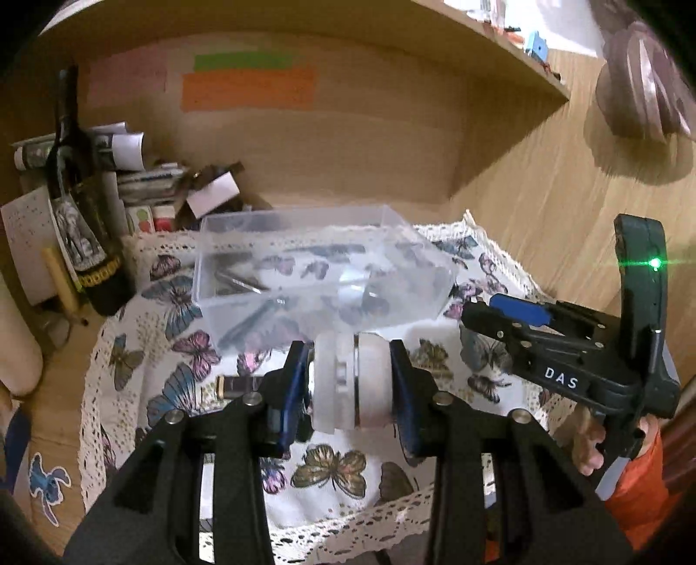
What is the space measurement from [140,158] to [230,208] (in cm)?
15.9

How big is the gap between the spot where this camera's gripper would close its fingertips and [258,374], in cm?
12.6

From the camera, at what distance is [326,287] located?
215 mm

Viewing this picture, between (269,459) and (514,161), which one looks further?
(514,161)

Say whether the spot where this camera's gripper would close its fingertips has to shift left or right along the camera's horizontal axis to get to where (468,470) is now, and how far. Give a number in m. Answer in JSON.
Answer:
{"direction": "right", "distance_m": 0.027}

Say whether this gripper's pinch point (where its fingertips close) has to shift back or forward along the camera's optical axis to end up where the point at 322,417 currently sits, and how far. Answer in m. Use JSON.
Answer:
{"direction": "back", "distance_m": 0.044}

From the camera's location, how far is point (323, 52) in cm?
29.2

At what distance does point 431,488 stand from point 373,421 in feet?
0.45

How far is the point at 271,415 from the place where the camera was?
0.229 feet

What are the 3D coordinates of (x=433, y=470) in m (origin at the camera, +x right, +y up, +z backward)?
(0.068, -0.151, -0.165)

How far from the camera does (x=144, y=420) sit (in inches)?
5.81

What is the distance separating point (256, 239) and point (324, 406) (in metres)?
0.31

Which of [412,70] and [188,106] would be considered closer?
[188,106]

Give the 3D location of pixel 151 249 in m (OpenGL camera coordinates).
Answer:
(-0.256, 0.041, -0.279)

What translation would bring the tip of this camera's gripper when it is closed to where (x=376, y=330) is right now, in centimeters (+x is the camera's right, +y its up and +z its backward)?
(3.1, -1.9, -15.4)

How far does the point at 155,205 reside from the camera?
25.6 centimetres

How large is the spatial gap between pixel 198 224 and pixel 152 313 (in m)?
0.14

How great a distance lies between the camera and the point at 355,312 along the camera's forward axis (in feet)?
0.83

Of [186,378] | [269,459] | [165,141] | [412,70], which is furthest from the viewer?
[412,70]

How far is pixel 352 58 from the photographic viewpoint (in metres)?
0.31

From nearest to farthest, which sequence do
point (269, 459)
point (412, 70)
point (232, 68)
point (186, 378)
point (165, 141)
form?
point (269, 459), point (186, 378), point (232, 68), point (165, 141), point (412, 70)

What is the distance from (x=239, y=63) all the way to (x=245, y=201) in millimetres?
230

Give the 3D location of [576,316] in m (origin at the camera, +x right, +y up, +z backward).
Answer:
(0.180, -0.028, -0.152)

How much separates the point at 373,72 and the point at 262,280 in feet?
1.21

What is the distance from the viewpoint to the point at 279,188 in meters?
0.42

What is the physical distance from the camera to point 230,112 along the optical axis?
12.17 inches

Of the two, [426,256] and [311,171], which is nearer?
[426,256]
